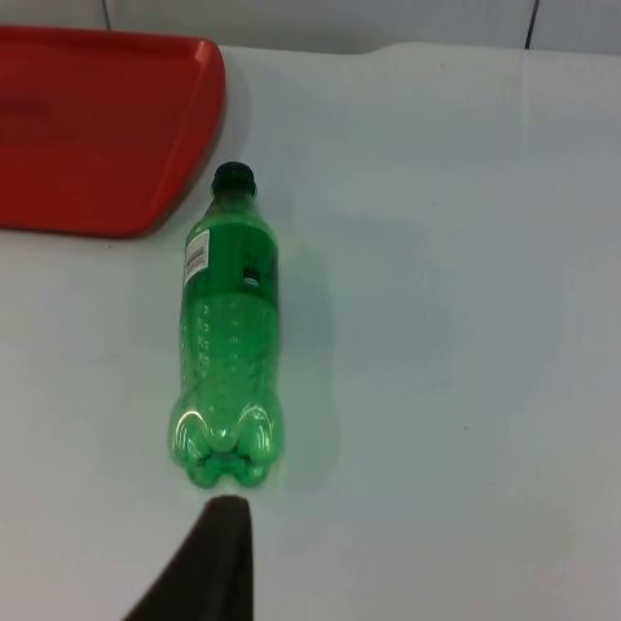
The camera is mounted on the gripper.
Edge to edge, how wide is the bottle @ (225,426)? 5.7 centimeters.
